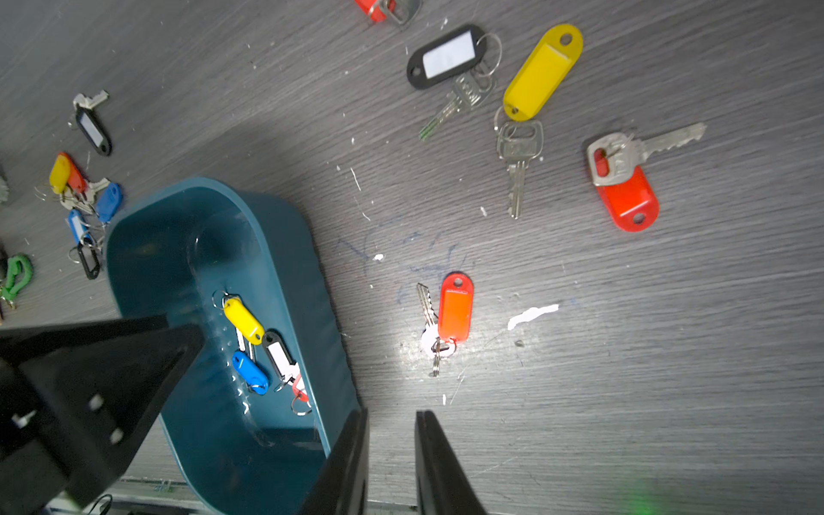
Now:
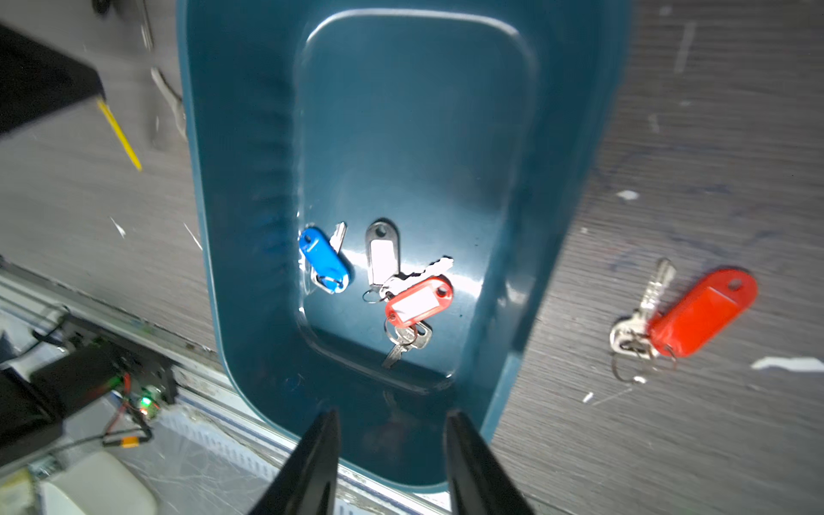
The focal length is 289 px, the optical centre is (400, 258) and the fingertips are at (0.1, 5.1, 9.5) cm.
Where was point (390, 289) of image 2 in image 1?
[291, 375]
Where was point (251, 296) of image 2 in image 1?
[200, 420]
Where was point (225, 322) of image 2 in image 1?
[182, 455]
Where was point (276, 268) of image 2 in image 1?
[215, 394]
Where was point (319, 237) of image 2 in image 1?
[243, 355]
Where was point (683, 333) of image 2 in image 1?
[456, 326]
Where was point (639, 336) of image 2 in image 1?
[438, 339]
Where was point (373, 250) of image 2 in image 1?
[271, 352]
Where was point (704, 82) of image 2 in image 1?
[373, 189]
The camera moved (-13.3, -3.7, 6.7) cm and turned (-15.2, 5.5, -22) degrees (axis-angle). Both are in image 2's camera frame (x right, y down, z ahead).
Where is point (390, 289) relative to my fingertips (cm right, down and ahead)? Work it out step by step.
Match in image 1: (291, 375)
Lens distortion: small
Without the rotation = (291, 375) rotated by (15.2, -5.5, 22) degrees = (243, 245)
Shift in x = 243 - 390 = -147 px
Pixels from centre = 243 - 400 = -157 px
Depth = (focal length * move right - pixels from centre * move ahead) / shift = (289 * (-13.3) - (-157) * 6.7) / (-147) = (-3843.7 - (-1051.9)) / (-147) = -2791.8 / (-147) = 19.0 cm
Right of the camera = (x - centre x) * depth / focal length = (390 - 400) * 19.0 / 289 = -0.7 cm
Down from the camera = (y - centre y) * depth / focal length = (289 - 258) * 19.0 / 289 = 2.0 cm
From the fingertips = (right, down, depth) - fingertips = (-0.7, 2.0, 19.0) - (0.1, 5.1, 9.5) = (-0.8, -3.1, 9.5) cm
Would closing now pinch that exact spot? no
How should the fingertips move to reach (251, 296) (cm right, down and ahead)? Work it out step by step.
Match in image 1: (200, 420)
Lens distortion: small
Without the rotation = (200, 420) rotated by (15.2, -5.5, 22) degrees = (140, 252)
Shift in x = 140 - 251 = -111 px
Pixels from centre = 140 - 400 = -260 px
Depth = (focal length * move right - pixels from centre * move ahead) / shift = (289 * (-13.3) - (-260) * 6.7) / (-111) = (-3843.7 - (-1742)) / (-111) = -2101.7 / (-111) = 18.9 cm
Right of the camera ≈ -9.8 cm
Down from the camera ≈ 2.3 cm
From the fingertips = (right, down, depth) - fingertips = (-9.8, 2.3, 18.9) - (0.1, 5.1, 9.5) = (-9.9, -2.8, 9.4) cm
Would closing now pinch that exact spot? no
